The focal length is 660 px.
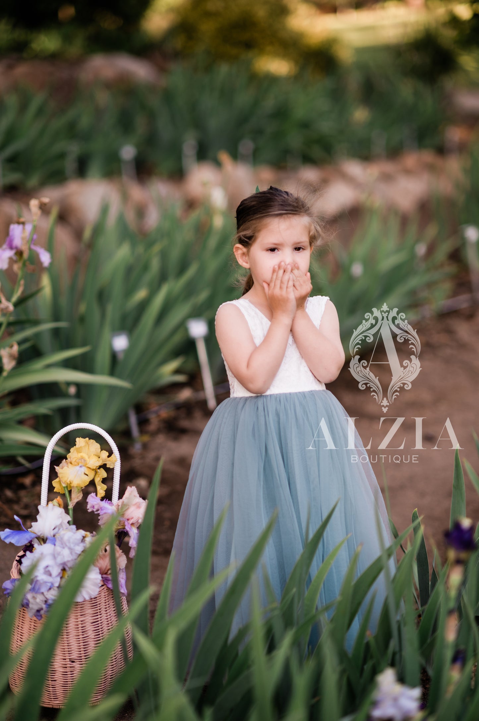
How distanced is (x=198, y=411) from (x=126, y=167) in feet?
8.29

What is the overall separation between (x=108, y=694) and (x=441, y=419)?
7.70 feet

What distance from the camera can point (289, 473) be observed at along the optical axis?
4.38 ft

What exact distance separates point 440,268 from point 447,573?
3.64 metres

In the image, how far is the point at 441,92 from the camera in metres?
7.92

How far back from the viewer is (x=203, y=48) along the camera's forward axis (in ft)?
28.4

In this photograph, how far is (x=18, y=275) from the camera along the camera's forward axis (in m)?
1.69

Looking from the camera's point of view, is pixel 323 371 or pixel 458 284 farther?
pixel 458 284

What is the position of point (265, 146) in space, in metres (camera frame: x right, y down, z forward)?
(0.21, -1.76, 5.44)

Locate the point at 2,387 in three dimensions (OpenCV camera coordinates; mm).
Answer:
(-712, 80, 1984)

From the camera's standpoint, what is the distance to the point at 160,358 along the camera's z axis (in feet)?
8.05

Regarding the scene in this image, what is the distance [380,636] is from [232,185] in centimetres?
354

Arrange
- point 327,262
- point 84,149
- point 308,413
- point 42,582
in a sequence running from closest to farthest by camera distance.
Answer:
point 42,582 < point 308,413 < point 327,262 < point 84,149

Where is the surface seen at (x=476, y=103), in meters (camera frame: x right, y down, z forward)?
(3.35, -3.63, 9.34)

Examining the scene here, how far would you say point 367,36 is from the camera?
14.6 meters

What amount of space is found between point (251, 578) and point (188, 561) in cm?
49

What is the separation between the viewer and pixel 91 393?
2.33 m

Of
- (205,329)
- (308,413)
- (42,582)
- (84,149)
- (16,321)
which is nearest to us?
(42,582)

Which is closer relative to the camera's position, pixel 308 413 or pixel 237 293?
pixel 308 413

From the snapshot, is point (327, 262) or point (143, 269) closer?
point (143, 269)

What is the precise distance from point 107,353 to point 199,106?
3.50 m

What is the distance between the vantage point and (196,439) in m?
2.68

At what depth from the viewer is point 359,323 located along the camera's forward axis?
313 cm
